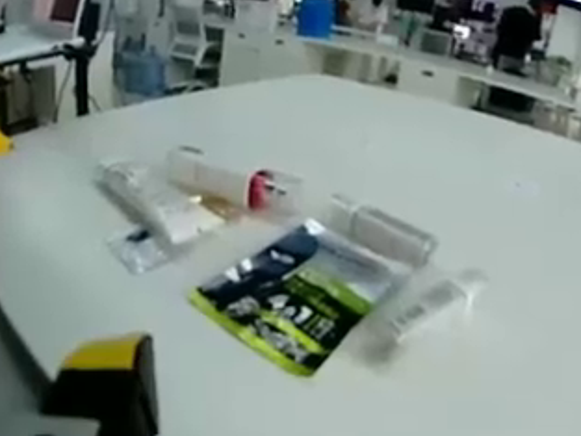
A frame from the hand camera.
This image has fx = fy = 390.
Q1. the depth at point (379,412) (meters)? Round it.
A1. ~0.21 m

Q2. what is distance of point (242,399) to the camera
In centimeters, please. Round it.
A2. ~22 cm

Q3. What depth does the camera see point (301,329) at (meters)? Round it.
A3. ~0.27 m

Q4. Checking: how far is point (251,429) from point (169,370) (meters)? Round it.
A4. ~0.07 m

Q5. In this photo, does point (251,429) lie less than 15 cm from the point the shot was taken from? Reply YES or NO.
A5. NO

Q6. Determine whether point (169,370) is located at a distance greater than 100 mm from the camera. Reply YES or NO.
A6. YES

